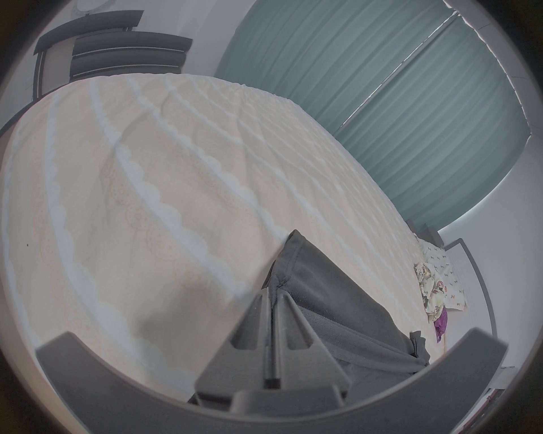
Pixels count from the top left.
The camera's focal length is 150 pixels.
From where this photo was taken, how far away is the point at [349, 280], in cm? 17.2 cm
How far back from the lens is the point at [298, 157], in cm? 30.8 cm
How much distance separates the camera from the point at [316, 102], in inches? 46.0 in
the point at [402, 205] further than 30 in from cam Yes
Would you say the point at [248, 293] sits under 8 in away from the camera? Yes
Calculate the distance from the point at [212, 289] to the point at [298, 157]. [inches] 11.8 in
